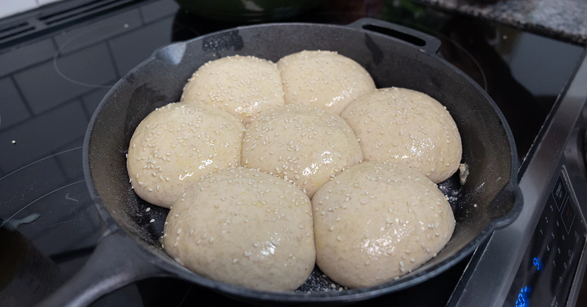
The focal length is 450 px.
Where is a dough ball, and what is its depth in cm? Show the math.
Location: (243, 230)
Opposite edges: (168, 215), (313, 245)
Apparent size = sqrt((313 - 168)^2 + (245 - 215)^2) = 148 px
Real size: about 10.2 cm
Depth = focal length * real size / apparent size = 450 * 10.2 / 148 = 31.0 cm
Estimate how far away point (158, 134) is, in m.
0.373
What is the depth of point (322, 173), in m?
0.363
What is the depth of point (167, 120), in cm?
38.4
